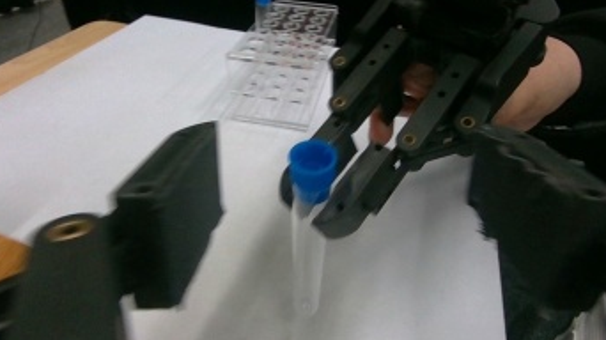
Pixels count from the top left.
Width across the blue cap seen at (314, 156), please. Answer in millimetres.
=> 16
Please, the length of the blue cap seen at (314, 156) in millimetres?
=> 24
